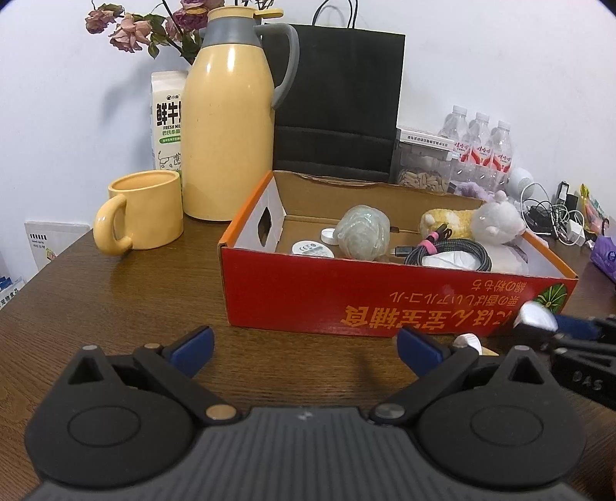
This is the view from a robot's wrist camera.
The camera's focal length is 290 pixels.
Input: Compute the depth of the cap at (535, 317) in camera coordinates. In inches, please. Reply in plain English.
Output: About 7.1 inches from the camera.
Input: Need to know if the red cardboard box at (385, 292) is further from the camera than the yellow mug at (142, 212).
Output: No.
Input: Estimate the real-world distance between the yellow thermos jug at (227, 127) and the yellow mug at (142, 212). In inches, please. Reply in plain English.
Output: About 6.0 inches, straight-line.
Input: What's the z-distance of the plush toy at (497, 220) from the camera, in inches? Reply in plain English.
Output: I'd estimate 10.6 inches.
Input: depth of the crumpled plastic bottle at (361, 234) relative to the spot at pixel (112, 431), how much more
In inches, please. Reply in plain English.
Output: Approximately 9.6 inches.
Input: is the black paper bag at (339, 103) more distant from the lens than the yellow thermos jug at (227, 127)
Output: Yes.
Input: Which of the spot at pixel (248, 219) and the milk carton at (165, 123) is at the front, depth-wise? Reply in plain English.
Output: Going with the spot at pixel (248, 219).
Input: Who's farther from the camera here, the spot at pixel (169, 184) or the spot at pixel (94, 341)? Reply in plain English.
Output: The spot at pixel (169, 184) is the more distant one.
